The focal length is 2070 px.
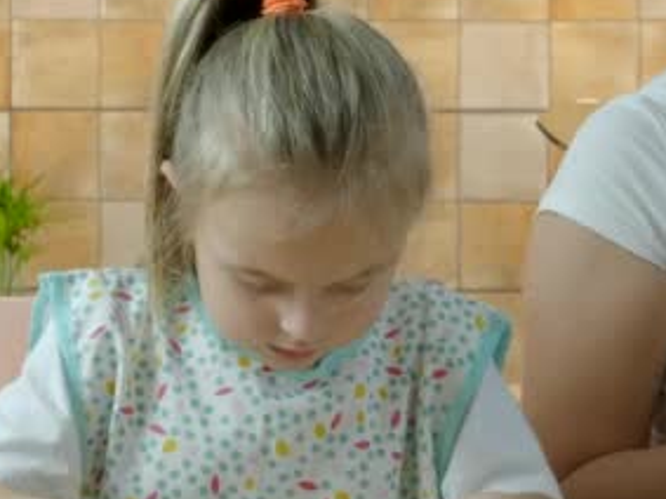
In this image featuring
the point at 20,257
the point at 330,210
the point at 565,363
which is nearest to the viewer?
the point at 330,210

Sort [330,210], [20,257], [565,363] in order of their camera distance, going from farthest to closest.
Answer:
1. [20,257]
2. [565,363]
3. [330,210]

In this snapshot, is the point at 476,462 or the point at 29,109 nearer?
the point at 476,462

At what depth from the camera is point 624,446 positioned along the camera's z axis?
1344 millimetres

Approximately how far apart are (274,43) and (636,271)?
288 mm

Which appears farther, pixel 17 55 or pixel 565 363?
pixel 17 55

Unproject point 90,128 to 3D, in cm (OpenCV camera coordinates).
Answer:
(-29, -14, 246)

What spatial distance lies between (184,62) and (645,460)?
380 millimetres

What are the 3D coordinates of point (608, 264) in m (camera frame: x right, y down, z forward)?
(0.17, 0.01, 1.32)

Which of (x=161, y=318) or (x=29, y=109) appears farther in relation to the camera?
(x=29, y=109)

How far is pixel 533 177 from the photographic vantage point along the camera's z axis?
8.11 ft

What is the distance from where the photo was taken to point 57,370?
126cm

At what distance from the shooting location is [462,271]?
2467 millimetres

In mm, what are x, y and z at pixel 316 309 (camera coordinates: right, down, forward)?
(-9, 33, 1127)

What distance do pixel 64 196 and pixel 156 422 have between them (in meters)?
1.21

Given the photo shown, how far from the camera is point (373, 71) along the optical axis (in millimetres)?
1188

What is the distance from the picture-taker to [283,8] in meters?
1.23

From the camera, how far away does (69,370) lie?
1.26 m

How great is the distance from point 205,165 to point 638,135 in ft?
1.06

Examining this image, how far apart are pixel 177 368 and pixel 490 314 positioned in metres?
0.21

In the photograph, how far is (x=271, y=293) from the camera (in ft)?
3.79

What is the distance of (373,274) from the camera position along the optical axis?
1.15m

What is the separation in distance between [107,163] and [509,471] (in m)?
1.30
